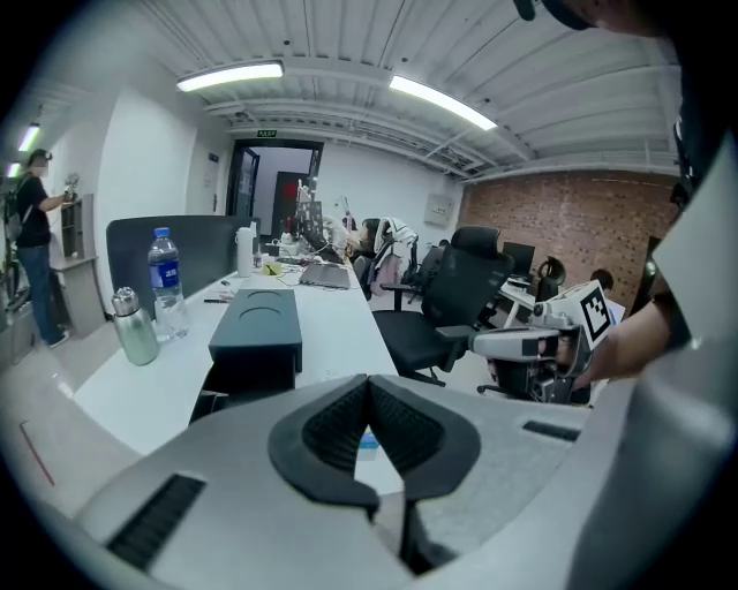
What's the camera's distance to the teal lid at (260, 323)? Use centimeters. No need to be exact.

around 29 centimeters

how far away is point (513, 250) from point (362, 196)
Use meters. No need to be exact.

around 2.92 meters

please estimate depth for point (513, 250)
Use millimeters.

around 2048 millimeters

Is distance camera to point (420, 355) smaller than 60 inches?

yes

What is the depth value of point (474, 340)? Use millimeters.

around 180 millimeters

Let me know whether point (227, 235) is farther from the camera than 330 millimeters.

yes

